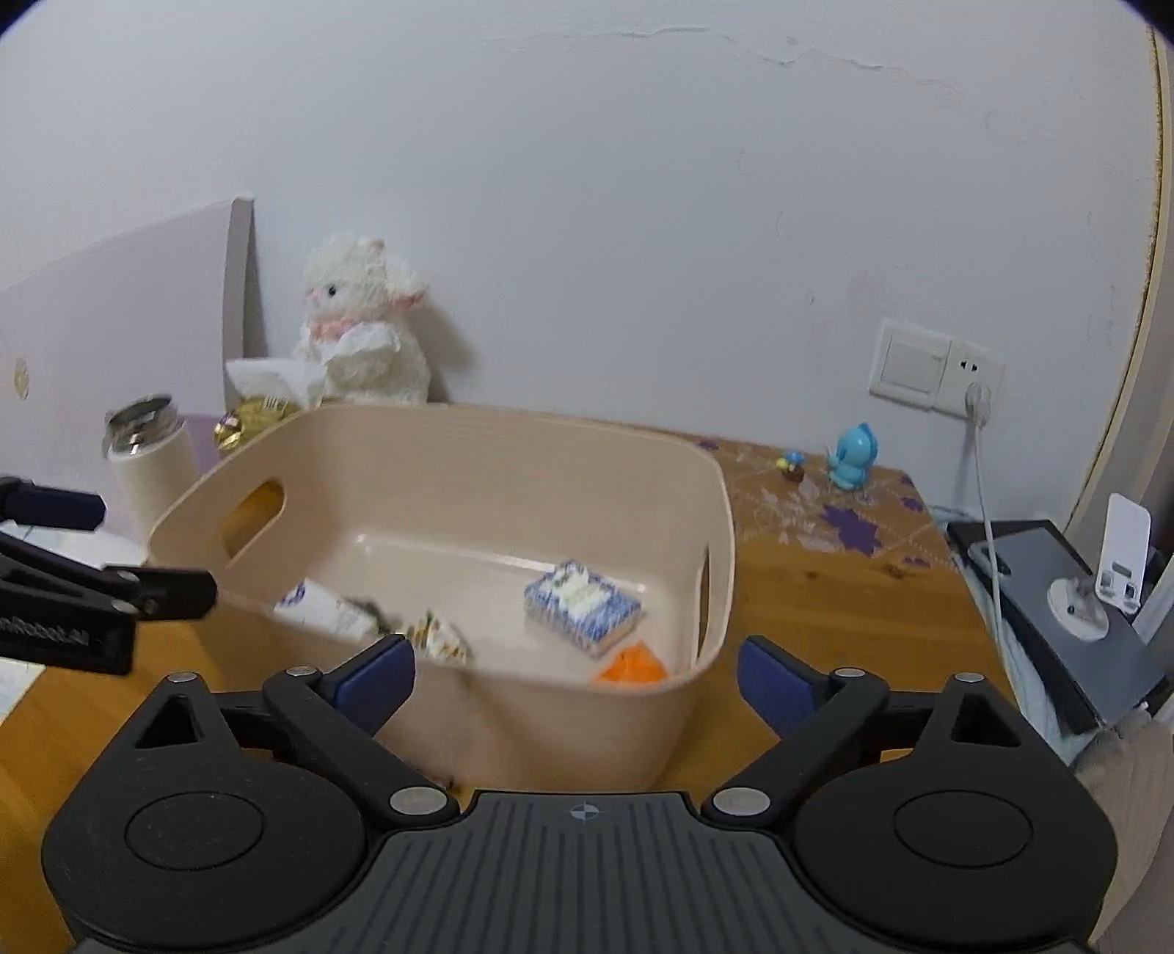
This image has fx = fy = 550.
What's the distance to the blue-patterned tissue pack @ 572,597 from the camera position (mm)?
around 349 mm
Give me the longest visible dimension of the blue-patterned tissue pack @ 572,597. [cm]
around 6.6 cm
